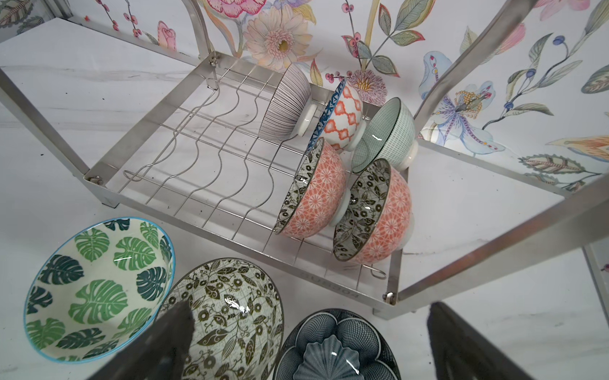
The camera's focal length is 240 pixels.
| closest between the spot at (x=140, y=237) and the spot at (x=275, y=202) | spot at (x=140, y=237) |
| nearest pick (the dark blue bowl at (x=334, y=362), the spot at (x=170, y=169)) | dark blue bowl at (x=334, y=362) |
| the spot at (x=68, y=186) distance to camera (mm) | 338 |
